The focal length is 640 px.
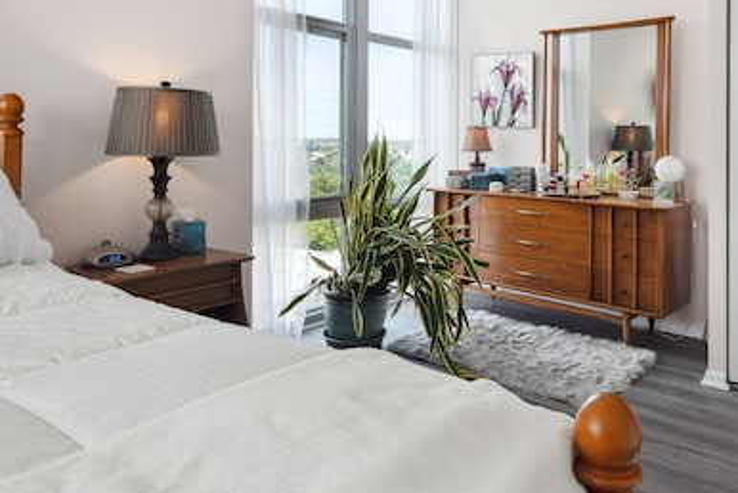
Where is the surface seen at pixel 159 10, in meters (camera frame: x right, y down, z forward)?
(-0.91, -1.05, 2.90)

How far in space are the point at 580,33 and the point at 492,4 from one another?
814mm

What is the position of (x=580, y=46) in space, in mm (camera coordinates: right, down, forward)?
(1409, -1330, 4010)

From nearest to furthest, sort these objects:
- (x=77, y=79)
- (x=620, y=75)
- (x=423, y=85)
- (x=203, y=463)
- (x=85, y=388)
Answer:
(x=203, y=463) → (x=85, y=388) → (x=77, y=79) → (x=620, y=75) → (x=423, y=85)

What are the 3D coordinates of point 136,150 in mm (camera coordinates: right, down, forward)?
(-854, -370, 2518)

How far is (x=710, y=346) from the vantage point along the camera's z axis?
2916 millimetres

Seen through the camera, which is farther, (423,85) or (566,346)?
(423,85)

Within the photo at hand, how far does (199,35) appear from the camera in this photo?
3.06 m

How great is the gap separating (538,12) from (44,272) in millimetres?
3584

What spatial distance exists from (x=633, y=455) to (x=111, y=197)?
99.5 inches

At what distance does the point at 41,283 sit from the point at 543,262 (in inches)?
108

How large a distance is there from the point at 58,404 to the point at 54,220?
1877mm

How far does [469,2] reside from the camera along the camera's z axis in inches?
184

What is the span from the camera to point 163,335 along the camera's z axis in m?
1.39

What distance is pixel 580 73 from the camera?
403 cm

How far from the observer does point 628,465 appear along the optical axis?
2.76 ft

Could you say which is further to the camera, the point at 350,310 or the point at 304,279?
the point at 304,279

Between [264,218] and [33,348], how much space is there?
2.36 meters

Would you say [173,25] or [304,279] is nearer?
[173,25]

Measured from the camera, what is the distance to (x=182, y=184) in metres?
3.11

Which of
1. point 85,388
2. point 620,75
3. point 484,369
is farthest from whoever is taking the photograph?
point 620,75

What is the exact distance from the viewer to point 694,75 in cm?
352

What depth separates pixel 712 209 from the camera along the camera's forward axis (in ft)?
9.31
